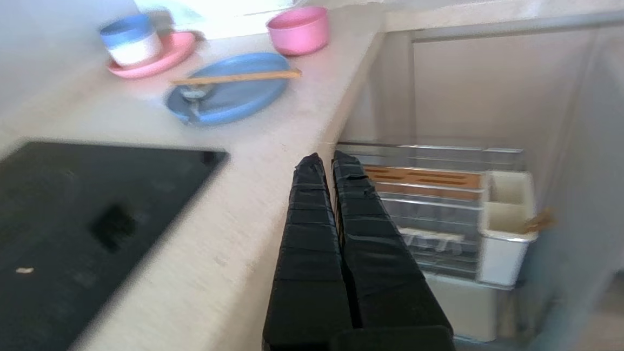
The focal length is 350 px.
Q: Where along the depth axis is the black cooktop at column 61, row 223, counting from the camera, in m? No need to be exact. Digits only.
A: 0.38
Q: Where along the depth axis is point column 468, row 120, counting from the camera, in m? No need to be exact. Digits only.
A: 0.82
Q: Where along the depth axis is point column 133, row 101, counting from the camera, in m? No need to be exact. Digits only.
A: 0.64
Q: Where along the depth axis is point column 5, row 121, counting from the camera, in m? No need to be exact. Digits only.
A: 0.65
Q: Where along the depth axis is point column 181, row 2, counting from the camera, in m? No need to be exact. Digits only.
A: 0.82
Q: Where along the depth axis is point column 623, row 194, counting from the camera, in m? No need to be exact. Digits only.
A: 0.47
